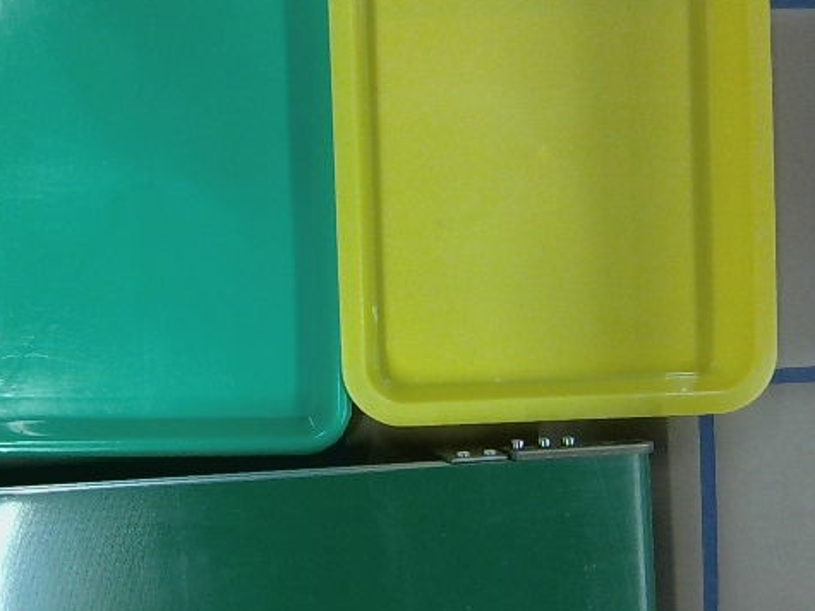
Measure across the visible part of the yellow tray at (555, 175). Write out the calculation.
Physical span ~ 26.4 cm
Edge pixels: (338, 200), (772, 190)
Span in pixels = sqrt((772 - 338)**2 + (200 - 190)**2) = 434 px
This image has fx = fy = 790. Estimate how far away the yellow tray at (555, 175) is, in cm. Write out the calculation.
Depth = focal length * physical span / span in pixels = 790 * 26.4 / 434 = 48.1 cm
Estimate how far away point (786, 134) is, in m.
0.508
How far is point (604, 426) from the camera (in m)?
0.510
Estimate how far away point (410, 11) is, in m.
0.494
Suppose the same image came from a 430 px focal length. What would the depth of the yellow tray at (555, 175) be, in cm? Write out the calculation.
Depth = focal length * physical span / span in pixels = 430 * 26.4 / 434 = 26.2 cm
